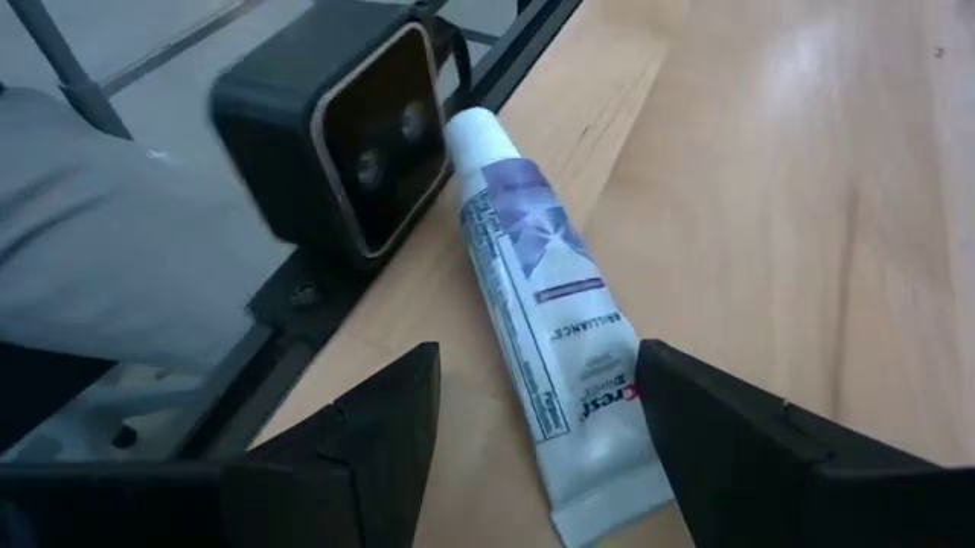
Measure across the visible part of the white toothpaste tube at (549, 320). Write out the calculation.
Physical size ≈ 2.6 cm
Edges: (496, 337), (614, 301)
Size in the image = √((614 − 496)² + (337 − 301)²) = 123 px
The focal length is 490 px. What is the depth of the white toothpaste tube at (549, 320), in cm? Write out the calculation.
Depth = focal length × physical size / size in the image = 490 × 2.6 / 123 = 10.4 cm
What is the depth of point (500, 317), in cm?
10.1
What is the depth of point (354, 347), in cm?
11.2
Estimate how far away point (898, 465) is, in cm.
5.6
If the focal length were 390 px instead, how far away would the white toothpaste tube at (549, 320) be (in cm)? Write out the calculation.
Depth = focal length × physical size / size in the image = 390 × 2.6 / 123 = 8.2 cm
